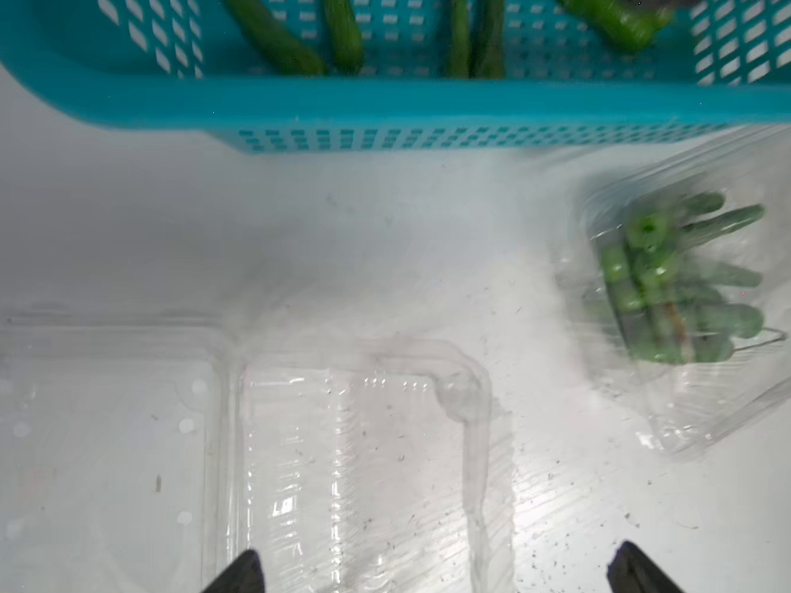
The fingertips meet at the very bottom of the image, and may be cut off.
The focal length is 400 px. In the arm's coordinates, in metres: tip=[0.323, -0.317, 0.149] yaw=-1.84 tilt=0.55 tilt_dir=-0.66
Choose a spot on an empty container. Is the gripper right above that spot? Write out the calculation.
Empty container: pixel (355, 486)
Going straight down, the gripper lands at: (377, 447)
Offset right in the picture ~ -0.012 m
Offset up in the picture ~ -0.019 m
Picture right, in the arm's axes = (cos(yaw), sin(yaw)) = (cos(-1.84), sin(-1.84)) = (-0.266, -0.964)
Picture up, in the arm's axes = (-sin(yaw), cos(yaw)) = (0.964, -0.266)
Move = offset right * picture right + offset up * picture up = -0.012 * (-0.266, -0.964) + (-0.019) * (0.964, -0.266) = (-0.015, 0.017) m
New position = tip + move = (0.323, -0.317) + (-0.015, 0.017) = (0.308, -0.300) m
Distance to move = sqrt((-0.015)**2 + 0.017**2) = 0.023 m
Lined up (within 0.02 m)? 0.023 >= 0.02, so no
